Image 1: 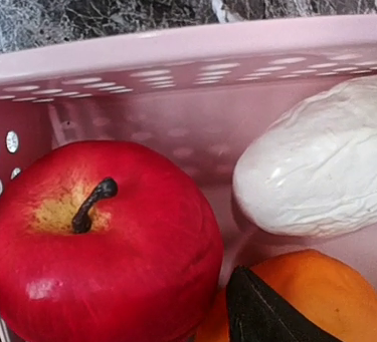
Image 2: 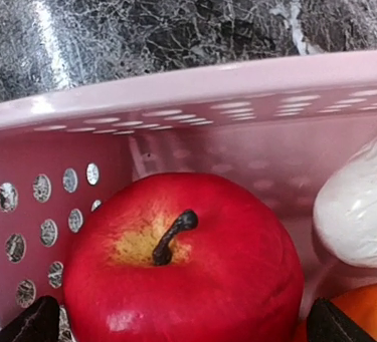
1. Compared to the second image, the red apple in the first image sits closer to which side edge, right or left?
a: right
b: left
b
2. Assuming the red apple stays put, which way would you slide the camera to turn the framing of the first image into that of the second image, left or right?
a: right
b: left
b
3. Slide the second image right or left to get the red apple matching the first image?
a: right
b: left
b
